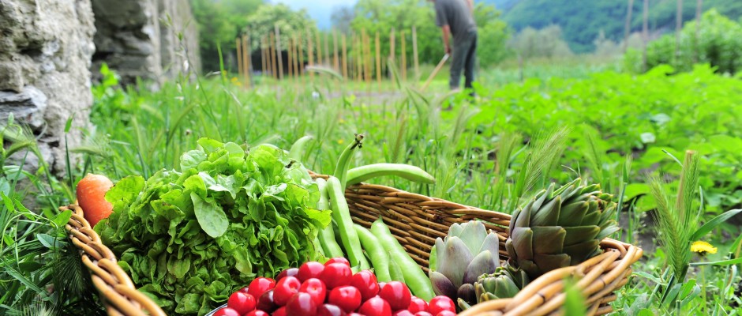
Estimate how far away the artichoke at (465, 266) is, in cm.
75.5
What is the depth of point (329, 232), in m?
0.843
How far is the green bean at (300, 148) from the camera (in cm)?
93.1
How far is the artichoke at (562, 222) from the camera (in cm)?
68.2
